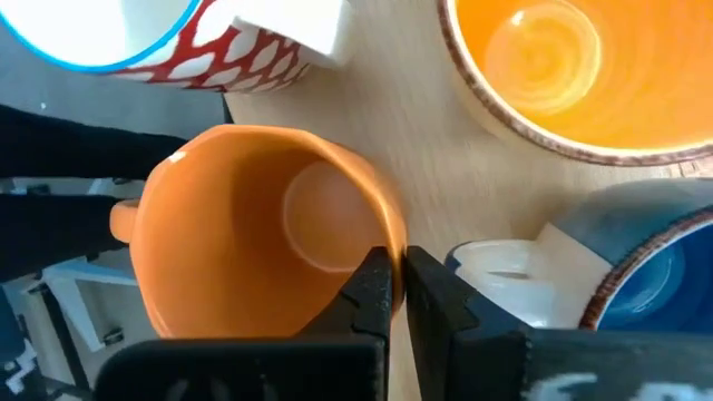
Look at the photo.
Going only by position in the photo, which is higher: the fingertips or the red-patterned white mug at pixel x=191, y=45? The red-patterned white mug at pixel x=191, y=45
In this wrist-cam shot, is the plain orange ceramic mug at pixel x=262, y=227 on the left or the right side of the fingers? left
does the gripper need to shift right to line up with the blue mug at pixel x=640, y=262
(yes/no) Yes
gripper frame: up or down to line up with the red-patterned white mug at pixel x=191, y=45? up
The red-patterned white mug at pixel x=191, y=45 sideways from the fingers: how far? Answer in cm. left by 5.9
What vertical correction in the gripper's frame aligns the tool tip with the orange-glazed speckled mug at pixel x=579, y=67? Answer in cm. up by 5.5
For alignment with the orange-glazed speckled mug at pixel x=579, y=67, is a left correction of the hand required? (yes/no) No
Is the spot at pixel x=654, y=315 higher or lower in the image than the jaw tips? Lower
